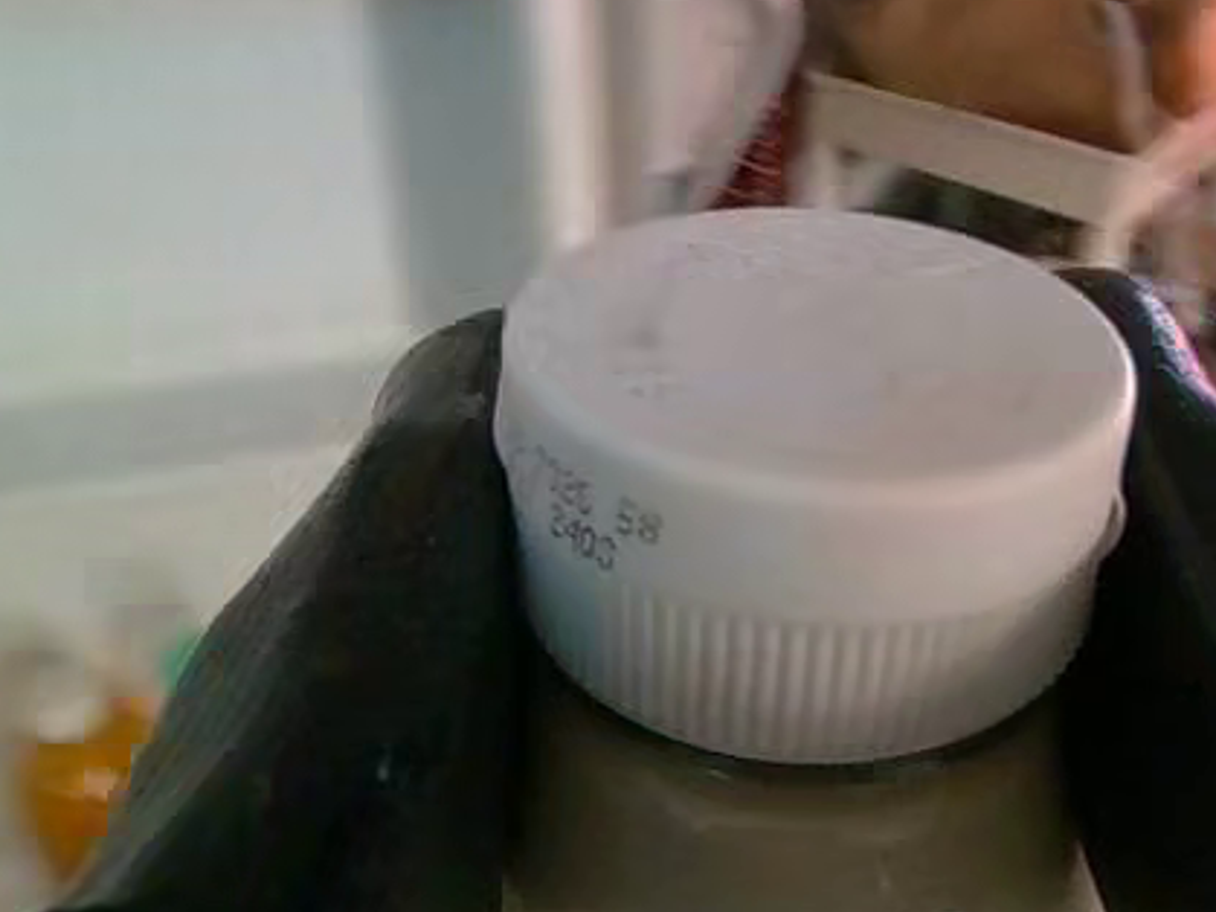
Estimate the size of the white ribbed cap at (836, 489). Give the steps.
Real size ≈ 3.4 cm
Edge pixels: (504, 456), (1111, 517)
Apparent size = √((1111 − 504)² + (517 − 456)²) = 610 px
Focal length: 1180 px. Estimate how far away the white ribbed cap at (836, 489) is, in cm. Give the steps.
Distance = focal length × real size / apparent size = 1180 × 3.4 / 610 = 6.6 cm
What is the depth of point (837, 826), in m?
0.064
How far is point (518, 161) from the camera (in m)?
0.401
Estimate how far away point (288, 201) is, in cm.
45.2
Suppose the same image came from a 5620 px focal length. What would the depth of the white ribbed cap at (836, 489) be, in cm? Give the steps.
Distance = focal length × real size / apparent size = 5620 × 3.4 / 610 = 31.3 cm
